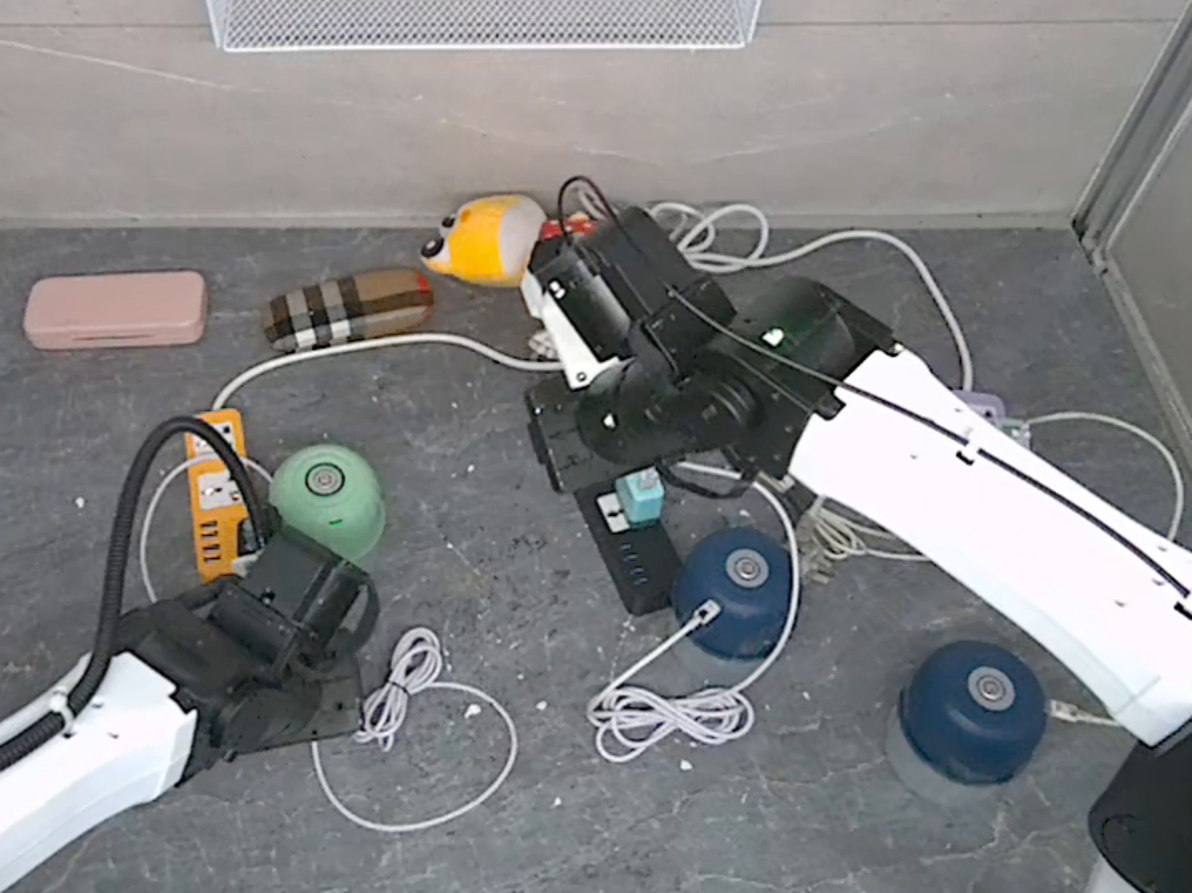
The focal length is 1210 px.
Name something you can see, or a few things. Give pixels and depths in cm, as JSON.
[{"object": "pink rectangular case", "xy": [92, 307], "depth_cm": 115.4}, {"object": "brown plaid pouch", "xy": [329, 309], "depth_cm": 112.2}]
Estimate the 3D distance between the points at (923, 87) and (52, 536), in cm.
88.3
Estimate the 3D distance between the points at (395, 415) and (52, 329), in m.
0.334
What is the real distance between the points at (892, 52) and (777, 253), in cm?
21.5
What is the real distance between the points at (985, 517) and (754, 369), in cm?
11.0
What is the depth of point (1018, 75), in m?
1.127
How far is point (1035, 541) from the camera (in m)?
0.483
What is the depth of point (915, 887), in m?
0.835
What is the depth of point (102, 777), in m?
0.540
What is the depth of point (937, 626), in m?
0.960
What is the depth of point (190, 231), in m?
1.227
